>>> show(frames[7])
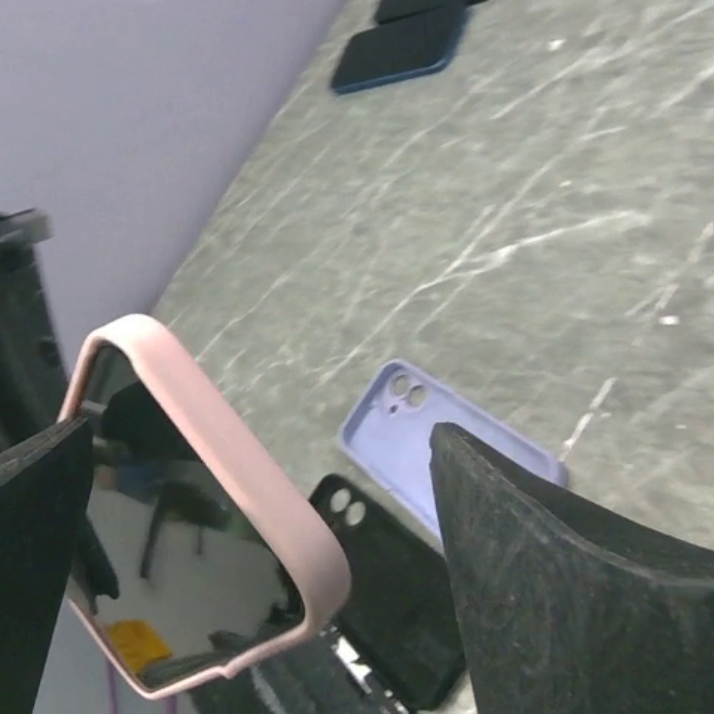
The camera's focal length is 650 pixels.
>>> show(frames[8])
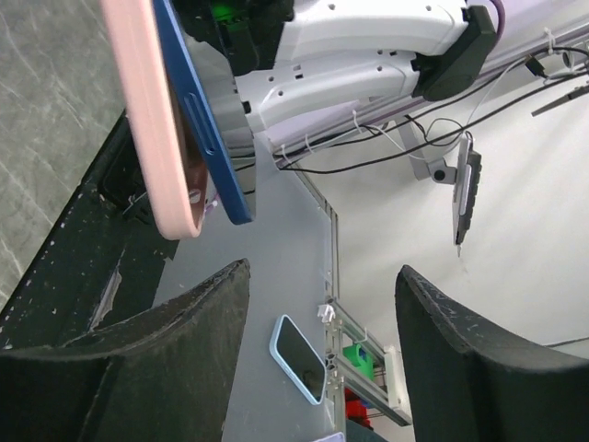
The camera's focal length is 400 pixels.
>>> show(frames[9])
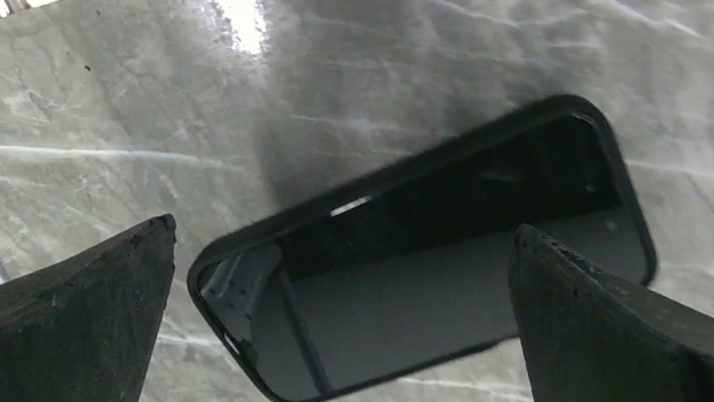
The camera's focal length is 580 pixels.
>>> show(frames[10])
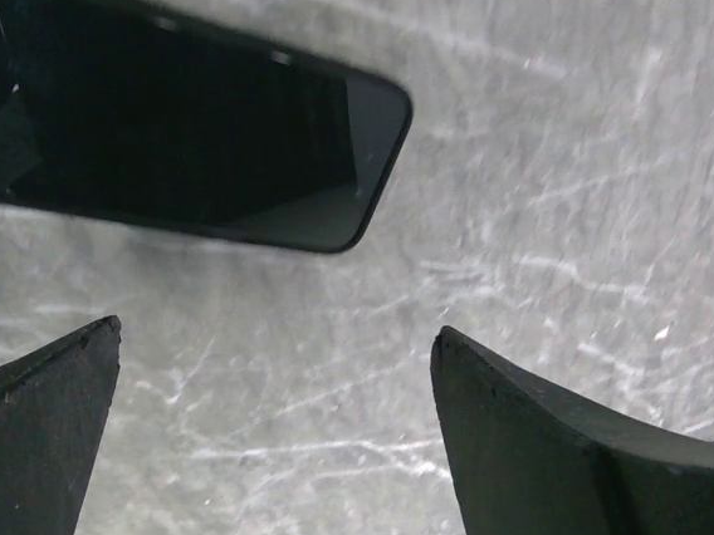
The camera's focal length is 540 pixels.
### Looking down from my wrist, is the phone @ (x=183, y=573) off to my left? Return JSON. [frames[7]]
{"value": true}

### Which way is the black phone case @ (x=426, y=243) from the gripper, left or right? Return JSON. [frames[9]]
{"value": "right"}

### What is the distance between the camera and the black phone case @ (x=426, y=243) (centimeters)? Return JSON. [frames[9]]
{"value_cm": 19.5}

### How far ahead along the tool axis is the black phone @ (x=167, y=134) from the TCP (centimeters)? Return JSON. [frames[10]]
{"value_cm": 7.6}

